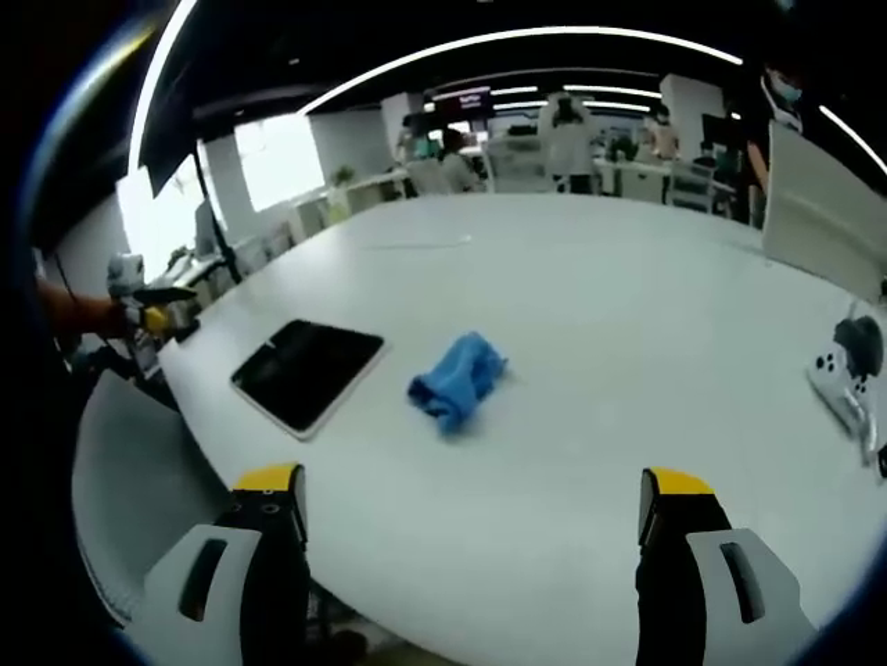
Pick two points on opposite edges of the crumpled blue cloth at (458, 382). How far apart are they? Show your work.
Actual span: about 9.1 cm
Edge pixels: (427, 414), (493, 348)
Span in the image = sqrt((493 - 427)^2 + (414 - 348)^2) = 93 px
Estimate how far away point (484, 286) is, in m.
0.438
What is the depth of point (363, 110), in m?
4.853
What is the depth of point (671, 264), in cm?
42.9
